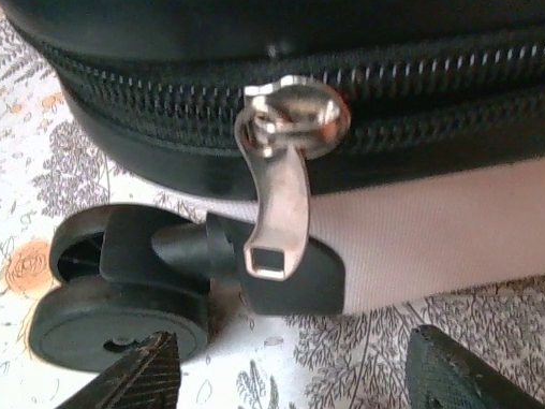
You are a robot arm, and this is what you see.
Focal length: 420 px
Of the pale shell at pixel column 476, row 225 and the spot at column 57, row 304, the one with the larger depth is the spot at column 57, row 304.
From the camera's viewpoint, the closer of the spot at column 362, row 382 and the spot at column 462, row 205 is the spot at column 462, row 205.
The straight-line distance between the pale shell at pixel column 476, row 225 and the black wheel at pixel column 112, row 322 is 11.1 cm.
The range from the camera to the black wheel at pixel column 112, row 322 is 13.3 cm.
